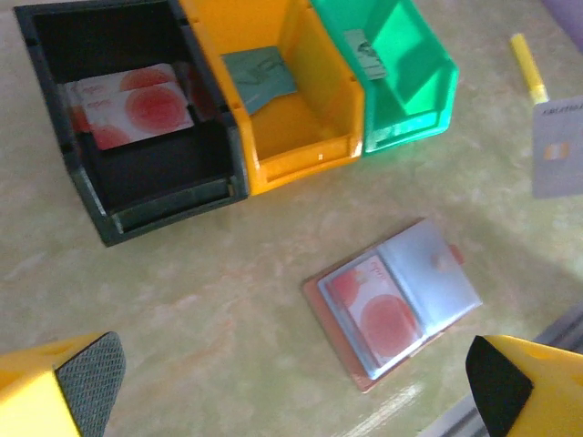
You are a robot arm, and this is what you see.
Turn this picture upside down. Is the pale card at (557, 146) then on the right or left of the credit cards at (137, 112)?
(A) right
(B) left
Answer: (B) left
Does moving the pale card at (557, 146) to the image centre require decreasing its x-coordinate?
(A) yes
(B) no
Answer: (A) yes
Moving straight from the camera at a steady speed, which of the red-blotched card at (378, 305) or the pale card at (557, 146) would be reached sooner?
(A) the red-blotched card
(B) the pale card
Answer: (B) the pale card
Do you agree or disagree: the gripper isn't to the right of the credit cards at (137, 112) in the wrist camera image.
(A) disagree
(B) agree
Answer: (A) disagree
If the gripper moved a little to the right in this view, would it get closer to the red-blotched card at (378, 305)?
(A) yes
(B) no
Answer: (A) yes
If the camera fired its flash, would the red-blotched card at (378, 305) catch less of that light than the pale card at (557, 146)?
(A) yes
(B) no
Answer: (A) yes
